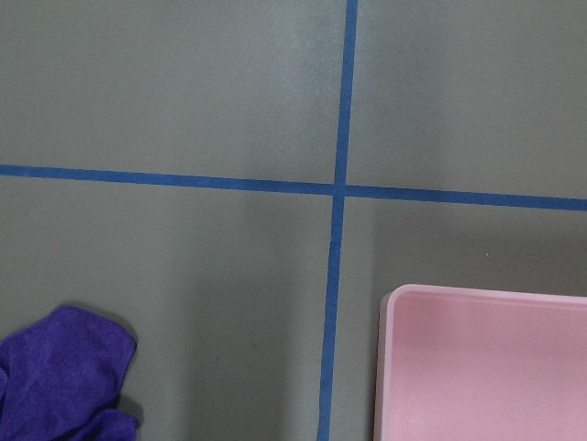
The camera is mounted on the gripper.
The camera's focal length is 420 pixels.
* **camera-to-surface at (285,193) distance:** 377 mm.
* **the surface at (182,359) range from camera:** 368 mm.
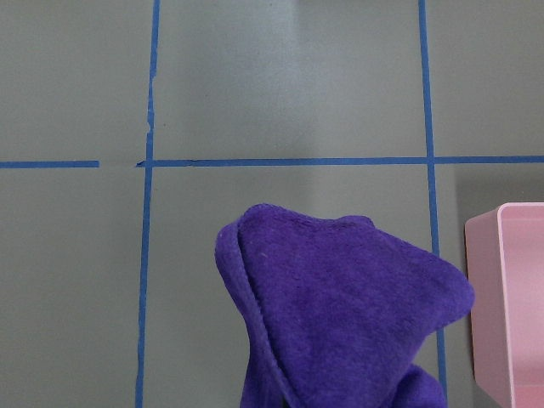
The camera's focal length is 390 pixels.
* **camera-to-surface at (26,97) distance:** 585 mm.
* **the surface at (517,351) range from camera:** 523 mm.
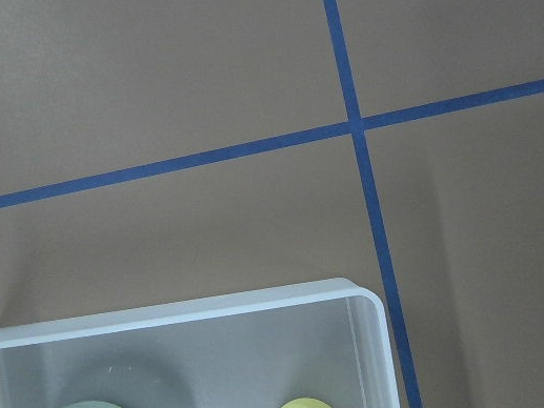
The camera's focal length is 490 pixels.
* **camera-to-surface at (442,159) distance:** 377 mm.
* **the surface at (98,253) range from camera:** 402 mm.
